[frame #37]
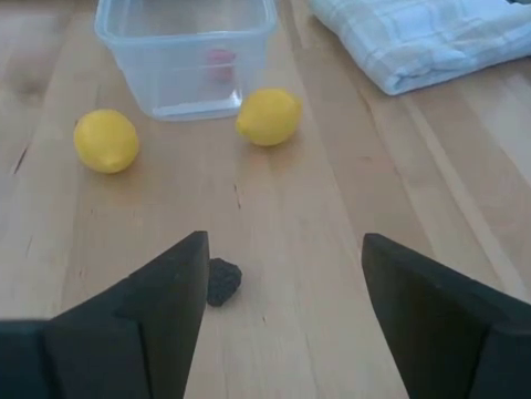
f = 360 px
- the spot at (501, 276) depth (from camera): 23 centimetres
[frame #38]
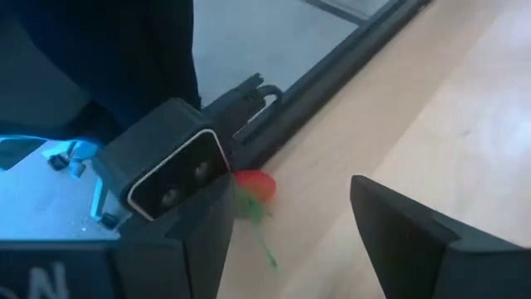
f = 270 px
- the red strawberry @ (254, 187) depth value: 14 centimetres
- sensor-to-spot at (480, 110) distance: 17 centimetres
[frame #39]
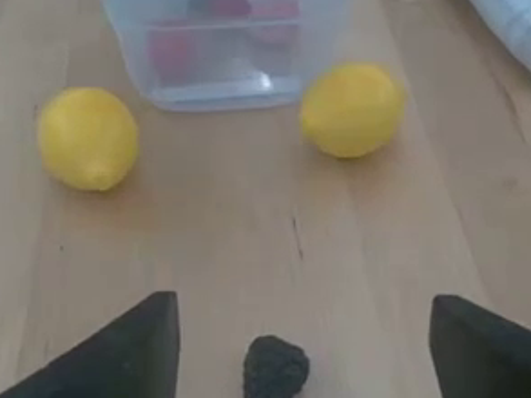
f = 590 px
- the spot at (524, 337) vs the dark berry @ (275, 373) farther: the dark berry @ (275, 373)
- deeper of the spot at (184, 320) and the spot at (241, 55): the spot at (241, 55)
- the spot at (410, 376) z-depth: 22 centimetres
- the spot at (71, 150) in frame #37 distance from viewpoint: 28 centimetres
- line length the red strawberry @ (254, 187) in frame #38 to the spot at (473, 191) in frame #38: 12 centimetres
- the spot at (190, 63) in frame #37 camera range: 25 centimetres
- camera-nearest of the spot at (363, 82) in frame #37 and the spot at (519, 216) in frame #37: the spot at (519, 216) in frame #37
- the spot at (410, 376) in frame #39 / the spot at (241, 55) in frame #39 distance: 16 centimetres
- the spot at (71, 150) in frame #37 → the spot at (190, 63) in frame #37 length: 12 centimetres
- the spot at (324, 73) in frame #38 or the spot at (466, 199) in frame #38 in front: the spot at (466, 199) in frame #38
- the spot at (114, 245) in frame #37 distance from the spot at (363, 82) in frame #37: 26 centimetres
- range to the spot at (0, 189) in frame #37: 26 centimetres
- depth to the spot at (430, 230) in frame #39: 26 centimetres
